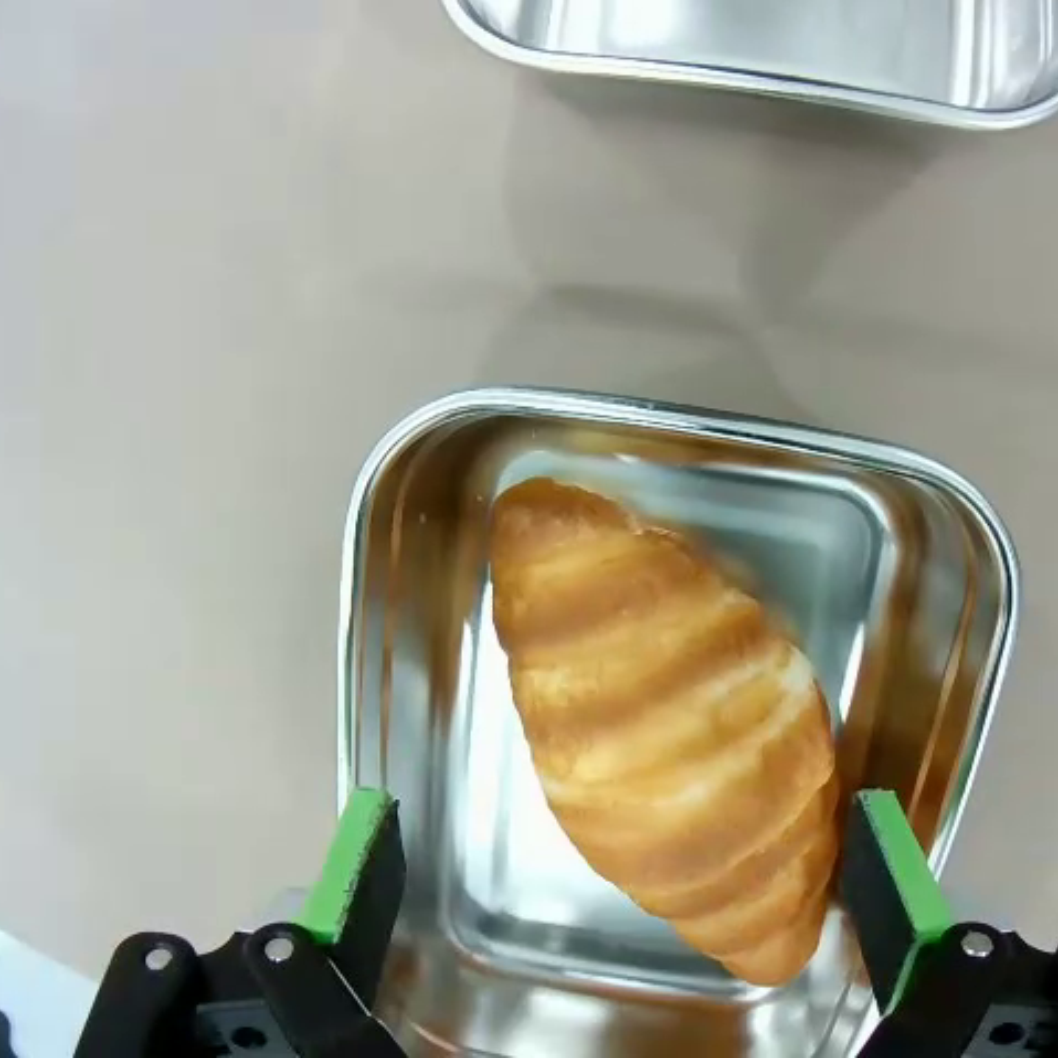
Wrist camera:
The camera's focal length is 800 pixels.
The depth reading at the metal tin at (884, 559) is 185 mm.
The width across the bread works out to 62 mm.
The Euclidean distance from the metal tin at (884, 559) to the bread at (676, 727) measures 66 mm.
